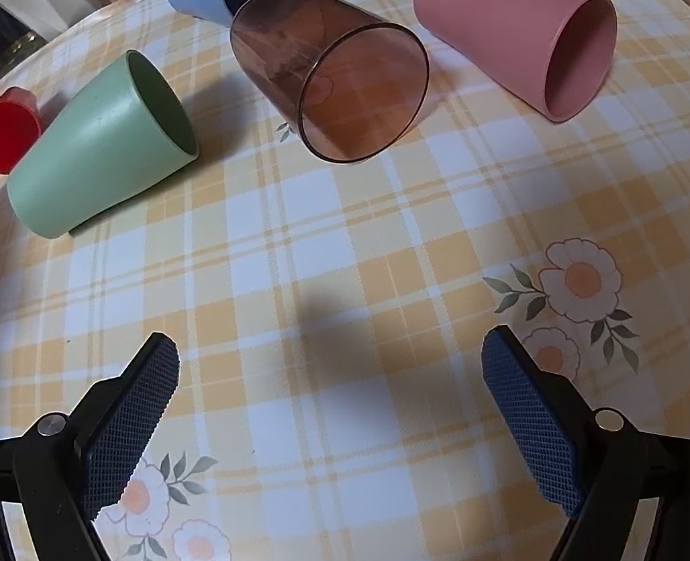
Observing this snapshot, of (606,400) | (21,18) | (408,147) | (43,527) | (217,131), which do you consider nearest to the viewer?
(43,527)

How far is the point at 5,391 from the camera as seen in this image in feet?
0.567

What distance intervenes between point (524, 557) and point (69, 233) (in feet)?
0.905

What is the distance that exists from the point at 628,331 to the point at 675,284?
35mm

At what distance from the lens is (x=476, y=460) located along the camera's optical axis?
131mm

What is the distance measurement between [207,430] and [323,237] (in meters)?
0.094

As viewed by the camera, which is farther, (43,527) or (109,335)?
(109,335)

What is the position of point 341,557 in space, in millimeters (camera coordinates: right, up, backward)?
(0, -100, -125)

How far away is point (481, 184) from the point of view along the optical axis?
17.3 centimetres

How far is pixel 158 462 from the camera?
14.8 cm

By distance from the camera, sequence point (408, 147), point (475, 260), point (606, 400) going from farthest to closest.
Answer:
1. point (408, 147)
2. point (475, 260)
3. point (606, 400)

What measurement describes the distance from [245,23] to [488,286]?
16.3 cm

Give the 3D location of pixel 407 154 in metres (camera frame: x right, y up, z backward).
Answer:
(0.029, 0.058, -0.186)

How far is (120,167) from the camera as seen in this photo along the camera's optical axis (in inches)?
6.70

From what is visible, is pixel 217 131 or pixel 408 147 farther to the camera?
pixel 217 131

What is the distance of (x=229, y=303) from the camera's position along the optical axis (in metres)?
0.172

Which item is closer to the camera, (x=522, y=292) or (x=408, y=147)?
(x=522, y=292)

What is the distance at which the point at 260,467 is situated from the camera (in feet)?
0.468

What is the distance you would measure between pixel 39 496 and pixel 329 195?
16.2 centimetres

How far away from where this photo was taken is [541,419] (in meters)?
0.080

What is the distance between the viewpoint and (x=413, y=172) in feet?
0.596

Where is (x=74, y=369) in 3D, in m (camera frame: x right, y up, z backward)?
(-0.132, -0.048, -0.171)

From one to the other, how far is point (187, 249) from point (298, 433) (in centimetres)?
10.0
